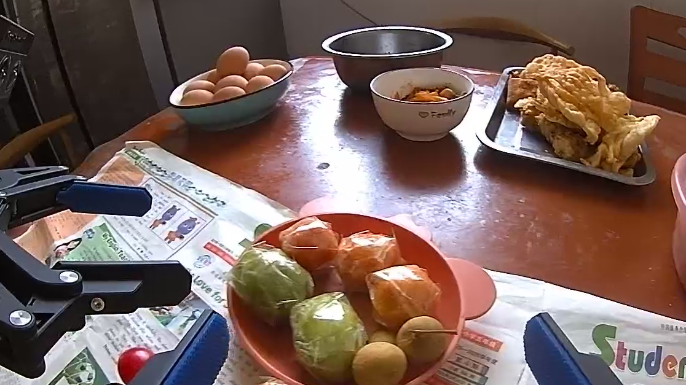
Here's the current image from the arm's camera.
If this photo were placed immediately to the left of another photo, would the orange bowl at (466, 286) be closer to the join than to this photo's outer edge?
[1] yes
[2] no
1
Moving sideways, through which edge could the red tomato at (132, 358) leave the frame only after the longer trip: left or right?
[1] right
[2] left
1
